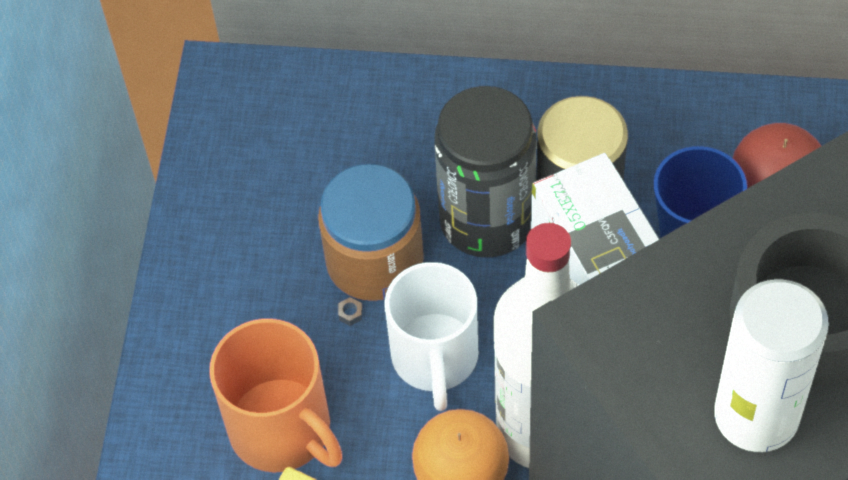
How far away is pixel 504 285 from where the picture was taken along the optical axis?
1.621 meters

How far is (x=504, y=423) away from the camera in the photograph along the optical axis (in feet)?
4.912

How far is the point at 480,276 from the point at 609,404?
42.8cm

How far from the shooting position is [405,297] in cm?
156.3

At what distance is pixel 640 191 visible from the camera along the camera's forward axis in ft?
5.454

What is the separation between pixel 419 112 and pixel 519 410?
36.7 cm

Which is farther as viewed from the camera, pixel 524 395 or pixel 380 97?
pixel 380 97

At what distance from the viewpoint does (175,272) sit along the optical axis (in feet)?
5.382

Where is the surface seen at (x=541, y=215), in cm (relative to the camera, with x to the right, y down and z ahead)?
(9.1, -1.9, 148.3)

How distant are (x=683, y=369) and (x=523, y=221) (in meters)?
0.402

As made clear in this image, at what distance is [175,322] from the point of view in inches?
63.62

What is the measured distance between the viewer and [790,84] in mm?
1713

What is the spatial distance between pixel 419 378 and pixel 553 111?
0.246 meters

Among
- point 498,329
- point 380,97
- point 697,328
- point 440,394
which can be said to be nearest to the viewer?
point 697,328

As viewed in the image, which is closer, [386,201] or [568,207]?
[568,207]

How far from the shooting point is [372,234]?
5.051 feet

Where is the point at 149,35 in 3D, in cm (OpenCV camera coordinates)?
(-42.2, -31.5, 293.6)
